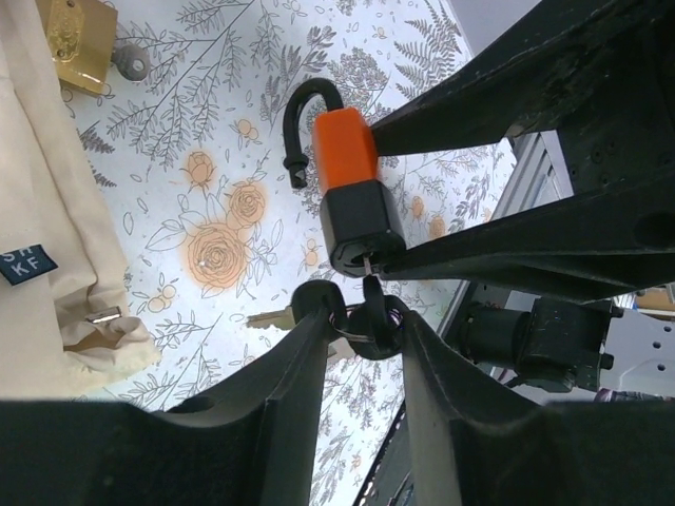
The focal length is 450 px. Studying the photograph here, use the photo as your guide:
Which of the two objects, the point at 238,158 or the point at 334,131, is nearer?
the point at 334,131

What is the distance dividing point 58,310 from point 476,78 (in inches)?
8.19

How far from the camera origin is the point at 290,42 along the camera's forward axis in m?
0.336

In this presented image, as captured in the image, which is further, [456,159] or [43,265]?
[456,159]

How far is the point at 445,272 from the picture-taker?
14.1 cm

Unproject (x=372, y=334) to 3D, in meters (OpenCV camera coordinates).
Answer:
(0.011, 0.024, 0.134)

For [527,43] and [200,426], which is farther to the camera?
[527,43]

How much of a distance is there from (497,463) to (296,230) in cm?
30.2

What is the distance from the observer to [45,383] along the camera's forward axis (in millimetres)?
202

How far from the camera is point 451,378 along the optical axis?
0.280 feet

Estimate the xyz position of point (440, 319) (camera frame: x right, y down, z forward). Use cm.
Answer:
(10.8, 7.0, 46.8)

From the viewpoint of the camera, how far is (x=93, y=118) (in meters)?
0.251

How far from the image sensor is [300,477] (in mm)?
90

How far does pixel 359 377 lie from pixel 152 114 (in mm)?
254

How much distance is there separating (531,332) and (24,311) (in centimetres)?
37.9

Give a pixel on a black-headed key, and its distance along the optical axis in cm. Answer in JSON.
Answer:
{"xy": [378, 322], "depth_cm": 13.3}

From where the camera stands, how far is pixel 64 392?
0.209 m

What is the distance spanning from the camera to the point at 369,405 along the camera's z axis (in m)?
0.396
